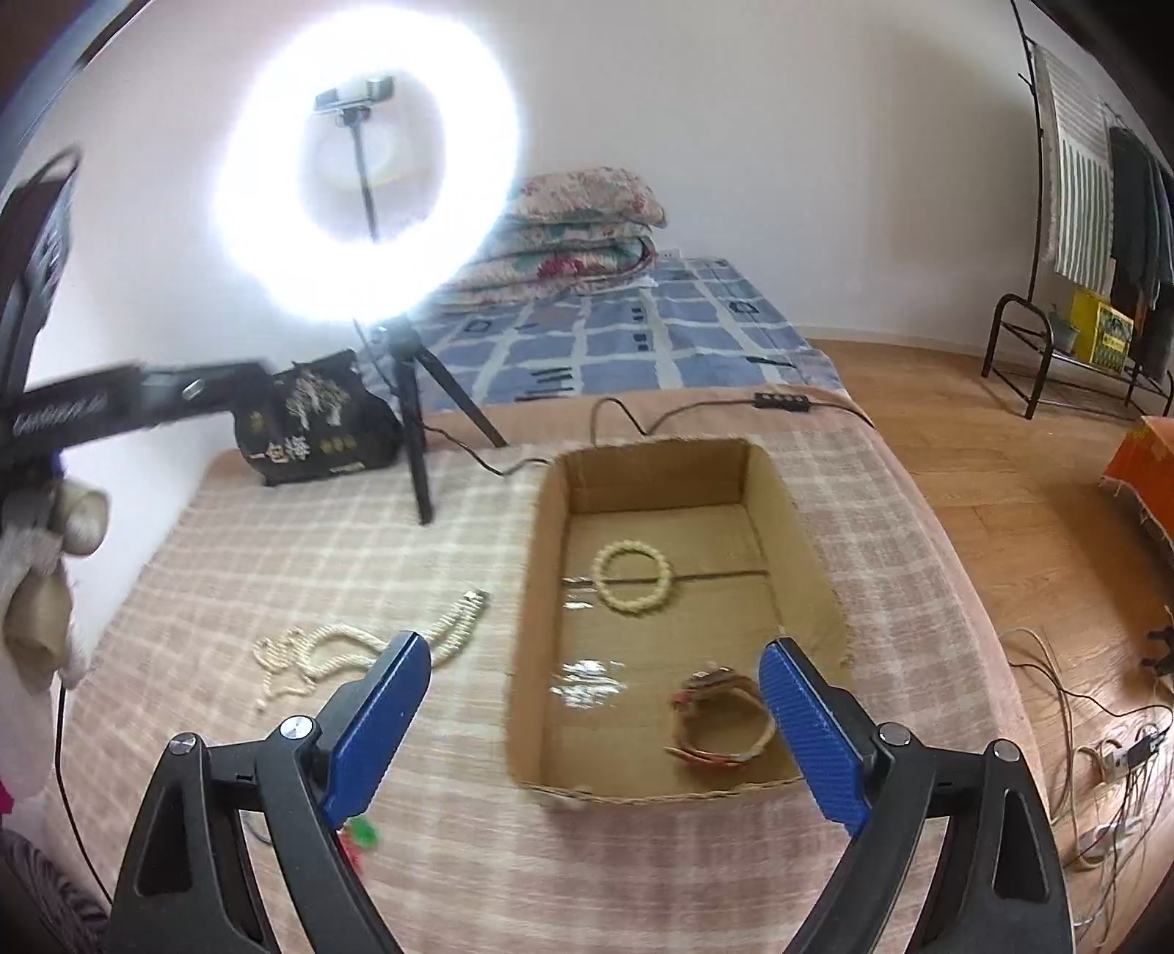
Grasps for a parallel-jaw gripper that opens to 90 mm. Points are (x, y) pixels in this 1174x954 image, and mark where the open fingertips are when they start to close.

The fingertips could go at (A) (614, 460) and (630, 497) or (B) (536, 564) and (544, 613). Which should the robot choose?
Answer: A

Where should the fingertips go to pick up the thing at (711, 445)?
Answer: [[508, 584], [574, 579]]

